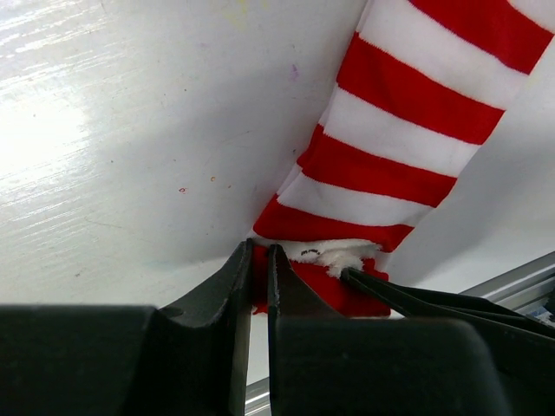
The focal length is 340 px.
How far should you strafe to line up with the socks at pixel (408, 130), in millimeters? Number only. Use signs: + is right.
59

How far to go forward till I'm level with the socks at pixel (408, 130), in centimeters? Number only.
3

